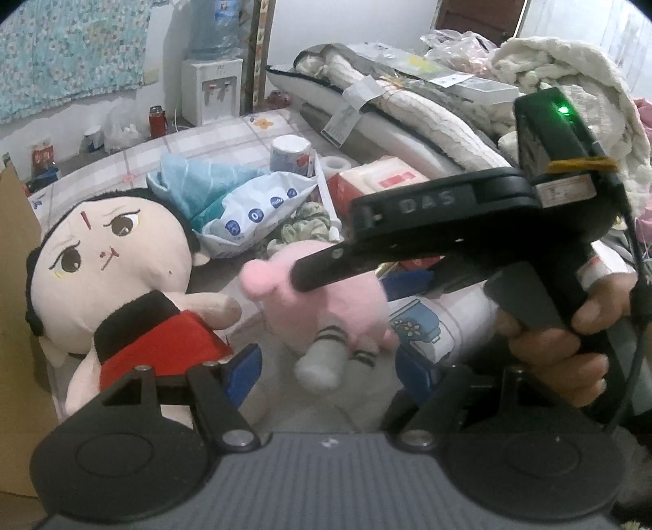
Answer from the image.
Input: Tell me the distance from the camera to the big-headed black-haired doll seen at (x=110, y=269). I need it in metres.
Output: approx. 0.156 m
Input: Not the pixel distance, the real one: how far is the surface at (x=169, y=448) from the big-headed black-haired doll seen at (x=110, y=269) in metres?
Output: approx. 0.153 m
Input: Give the depth of the surface at (x=202, y=112) relative to the camera. I need it in metres.
Output: approx. 1.323 m
